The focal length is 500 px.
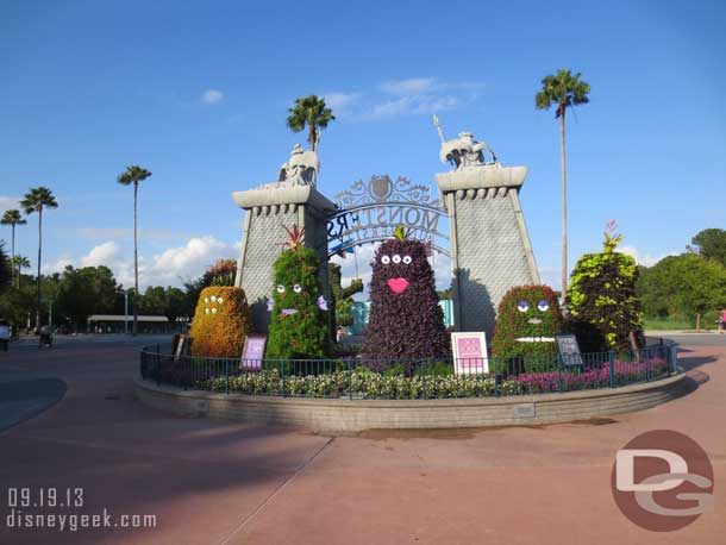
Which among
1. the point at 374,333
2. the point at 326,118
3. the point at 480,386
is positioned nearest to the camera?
the point at 480,386

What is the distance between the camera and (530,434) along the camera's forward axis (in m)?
7.93

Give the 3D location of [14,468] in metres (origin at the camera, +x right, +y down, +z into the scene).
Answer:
(-4.43, 2.49, 6.33)

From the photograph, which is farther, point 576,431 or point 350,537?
point 576,431

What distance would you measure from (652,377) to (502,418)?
457cm

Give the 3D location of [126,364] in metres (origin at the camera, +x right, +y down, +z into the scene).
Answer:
(-9.46, 3.70, 19.91)

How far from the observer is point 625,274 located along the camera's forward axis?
12.4m

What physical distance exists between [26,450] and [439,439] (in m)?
6.10

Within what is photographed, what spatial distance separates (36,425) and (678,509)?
32.3 ft

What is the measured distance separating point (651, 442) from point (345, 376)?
18.0ft

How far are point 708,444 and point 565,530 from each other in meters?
4.30

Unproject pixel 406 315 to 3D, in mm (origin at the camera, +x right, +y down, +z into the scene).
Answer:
(947, 947, 10836)

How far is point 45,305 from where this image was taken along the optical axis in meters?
58.9

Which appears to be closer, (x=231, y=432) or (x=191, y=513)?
(x=191, y=513)

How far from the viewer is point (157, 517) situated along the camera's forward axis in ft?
15.7

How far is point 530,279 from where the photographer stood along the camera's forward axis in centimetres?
1377

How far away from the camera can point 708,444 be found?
7.25 metres

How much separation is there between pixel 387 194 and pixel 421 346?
6.31 meters

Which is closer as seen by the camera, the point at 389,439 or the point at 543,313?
the point at 389,439

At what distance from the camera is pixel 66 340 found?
4156 centimetres

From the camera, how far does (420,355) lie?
420 inches

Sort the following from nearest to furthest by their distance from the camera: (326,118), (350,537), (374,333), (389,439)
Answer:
(350,537), (389,439), (374,333), (326,118)

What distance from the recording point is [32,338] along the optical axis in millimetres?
46562
